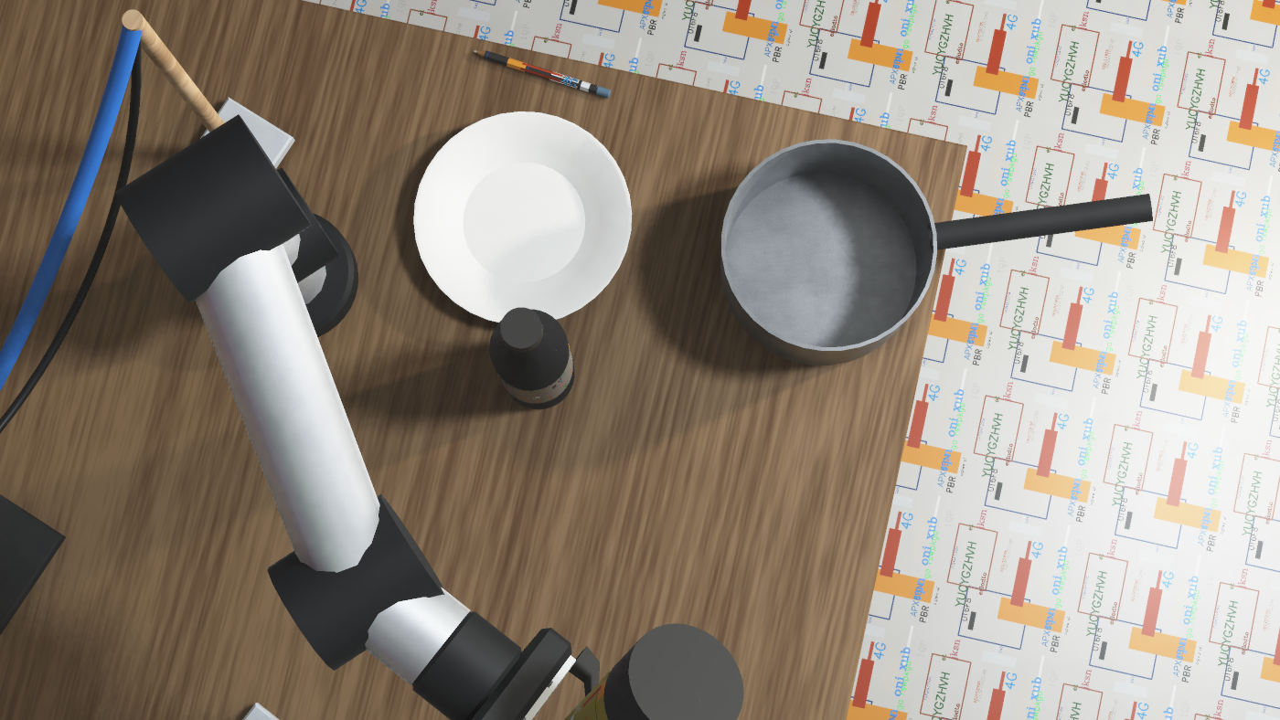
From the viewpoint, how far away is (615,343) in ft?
5.875

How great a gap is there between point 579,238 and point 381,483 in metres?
0.259

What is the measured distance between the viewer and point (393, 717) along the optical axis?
174.7 centimetres

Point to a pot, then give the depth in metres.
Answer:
(856, 248), 1.797 metres

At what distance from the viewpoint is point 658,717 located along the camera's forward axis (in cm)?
129.1

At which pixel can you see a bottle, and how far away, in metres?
[532,358], 1.606 metres

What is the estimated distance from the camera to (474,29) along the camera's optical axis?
275.4cm

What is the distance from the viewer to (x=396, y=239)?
5.922 ft

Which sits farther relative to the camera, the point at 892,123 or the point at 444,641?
the point at 892,123

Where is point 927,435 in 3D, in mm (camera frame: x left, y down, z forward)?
(-354, 93, 2672)

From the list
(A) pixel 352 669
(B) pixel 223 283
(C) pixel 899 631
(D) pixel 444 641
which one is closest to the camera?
(B) pixel 223 283

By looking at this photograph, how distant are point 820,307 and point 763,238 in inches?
2.91

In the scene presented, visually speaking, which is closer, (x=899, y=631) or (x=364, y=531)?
(x=364, y=531)

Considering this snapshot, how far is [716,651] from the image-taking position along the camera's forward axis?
133.1cm

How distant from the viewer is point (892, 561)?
2650 millimetres

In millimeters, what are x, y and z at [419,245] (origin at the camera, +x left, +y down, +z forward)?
(181, -94, 1781)

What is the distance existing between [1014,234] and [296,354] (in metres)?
0.625

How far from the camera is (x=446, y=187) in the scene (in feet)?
5.899

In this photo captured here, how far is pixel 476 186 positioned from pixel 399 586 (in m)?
0.502
